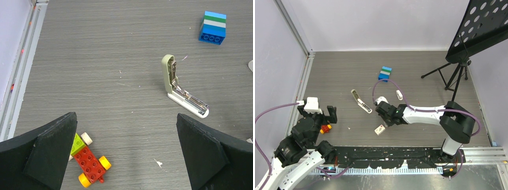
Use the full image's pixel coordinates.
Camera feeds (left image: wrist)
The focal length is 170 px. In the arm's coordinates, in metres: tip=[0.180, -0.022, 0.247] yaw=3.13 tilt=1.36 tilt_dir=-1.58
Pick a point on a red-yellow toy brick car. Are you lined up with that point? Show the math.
Red-yellow toy brick car: at (88, 164)
Spot straight below the gripper: (126, 157)
Gap right in the picture ~ -0.074 m
Gap up in the picture ~ -0.017 m
Picture right, in the arm's axes = (cos(yaw), sin(yaw)) = (cos(3.13), sin(3.13)) = (-1.000, 0.012)
Picture up, in the arm's axes = (-sin(yaw), cos(yaw)) = (-0.012, -1.000)
Move = gap right * picture right + gap up * picture up = -0.074 * (-1.000, 0.012) + (-0.017) * (-0.012, -1.000) = (0.074, 0.016) m
New position = tip + move = (0.180, -0.022) + (0.074, 0.016) = (0.254, -0.006) m
Length of the move = sqrt(0.074**2 + 0.016**2) = 0.076 m
Lined up (within 0.02 m)? 0.076 >= 0.02, so no
